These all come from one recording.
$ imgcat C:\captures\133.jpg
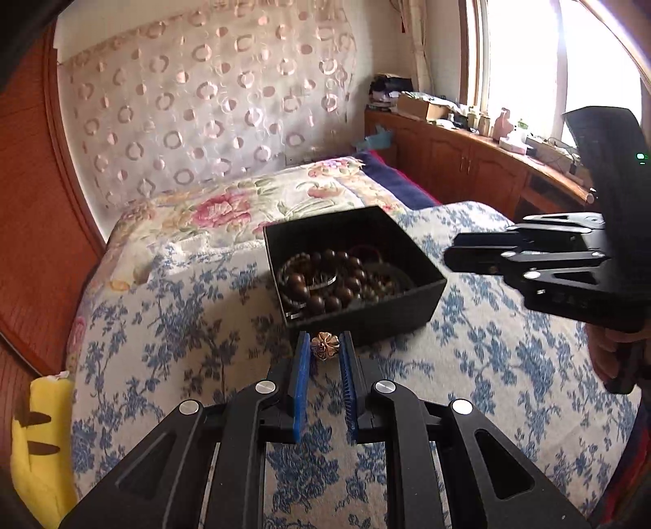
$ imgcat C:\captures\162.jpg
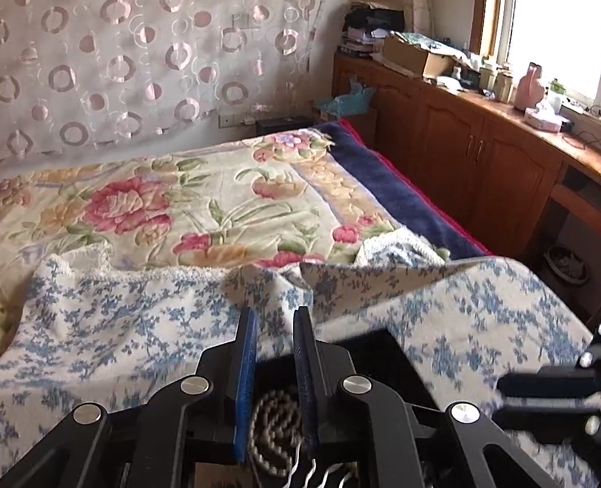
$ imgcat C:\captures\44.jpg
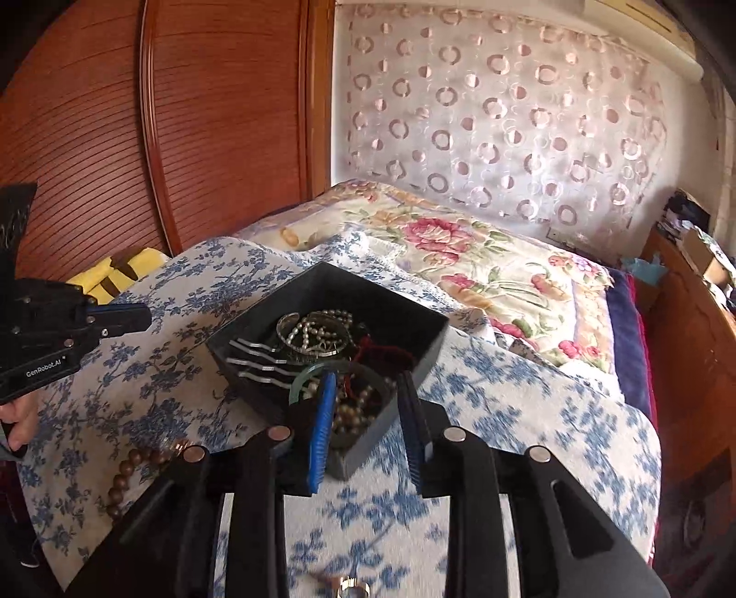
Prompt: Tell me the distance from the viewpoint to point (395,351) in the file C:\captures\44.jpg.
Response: About 23.5 cm.

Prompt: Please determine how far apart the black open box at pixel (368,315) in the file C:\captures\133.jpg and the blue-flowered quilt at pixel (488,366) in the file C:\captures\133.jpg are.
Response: About 12.7 cm.

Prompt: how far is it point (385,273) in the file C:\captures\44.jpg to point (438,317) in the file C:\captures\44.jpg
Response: About 60.7 cm.

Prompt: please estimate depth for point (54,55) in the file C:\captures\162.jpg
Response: About 123.6 cm.

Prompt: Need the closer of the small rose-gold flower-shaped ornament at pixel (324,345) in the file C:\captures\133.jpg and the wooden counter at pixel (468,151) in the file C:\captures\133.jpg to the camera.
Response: The small rose-gold flower-shaped ornament.

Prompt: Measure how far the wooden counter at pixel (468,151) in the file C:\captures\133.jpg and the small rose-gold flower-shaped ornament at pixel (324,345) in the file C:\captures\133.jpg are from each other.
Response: About 153.5 cm.

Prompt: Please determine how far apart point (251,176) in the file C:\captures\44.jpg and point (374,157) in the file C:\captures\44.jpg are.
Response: About 126.7 cm.

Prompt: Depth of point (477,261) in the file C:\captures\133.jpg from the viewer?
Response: About 13.9 cm.

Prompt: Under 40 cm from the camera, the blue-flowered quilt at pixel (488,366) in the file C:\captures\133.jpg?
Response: Yes.

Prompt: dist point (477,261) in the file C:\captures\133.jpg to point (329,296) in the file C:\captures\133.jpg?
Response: About 11.7 cm.

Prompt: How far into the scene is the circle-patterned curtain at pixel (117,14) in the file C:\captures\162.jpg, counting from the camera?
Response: About 128.4 cm.

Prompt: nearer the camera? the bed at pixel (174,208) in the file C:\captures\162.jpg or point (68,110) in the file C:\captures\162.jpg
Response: The bed at pixel (174,208) in the file C:\captures\162.jpg.

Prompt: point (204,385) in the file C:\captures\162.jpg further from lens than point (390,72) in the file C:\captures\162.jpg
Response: No.

